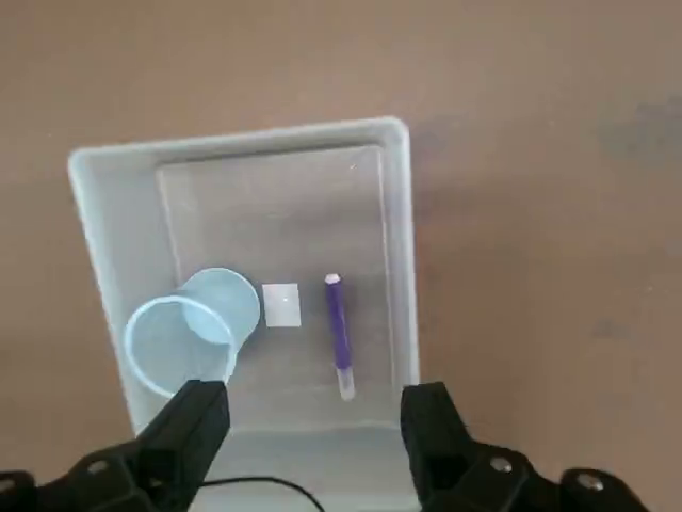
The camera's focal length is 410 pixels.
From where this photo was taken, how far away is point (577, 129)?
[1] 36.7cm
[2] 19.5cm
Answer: 1
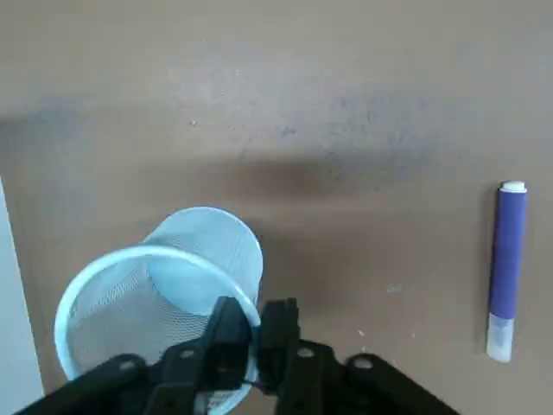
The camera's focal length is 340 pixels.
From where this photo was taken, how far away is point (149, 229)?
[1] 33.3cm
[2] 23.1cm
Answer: 2
